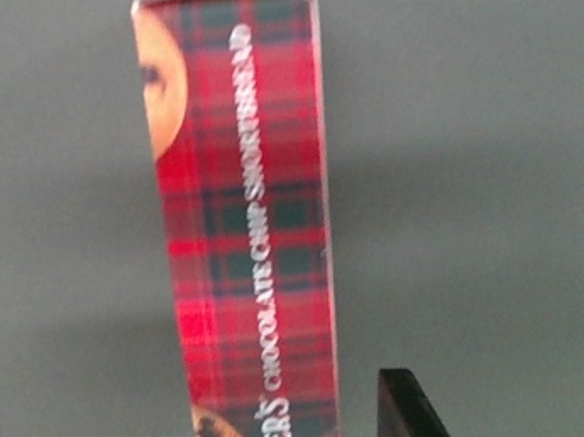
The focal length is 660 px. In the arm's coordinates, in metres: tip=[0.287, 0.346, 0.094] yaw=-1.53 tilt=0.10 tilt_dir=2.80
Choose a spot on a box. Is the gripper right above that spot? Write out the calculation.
Box: at (241, 254)
Where the gripper would land: (188, 335)
Error right in the image: about 0.015 m
Error up in the image: about 0.024 m
Image right, in the arm's axes = (cos(yaw), sin(yaw)) = (cos(-1.53), sin(-1.53)) = (0.041, -0.999)
Image up, in the arm's axes = (-sin(yaw), cos(yaw)) = (0.999, 0.041)
Move = error right * image right + error up * image up = 0.015 * (0.041, -0.999) + 0.024 * (0.999, 0.041) = (0.025, -0.014) m
New position = tip + move = (0.287, 0.346) + (0.025, -0.014) = (0.312, 0.332) m
Distance to move = sqrt(0.025^2 + (-0.014)^2) = 0.029 m
Lined up (within 0.02 m)? 0.029 >= 0.02, so no
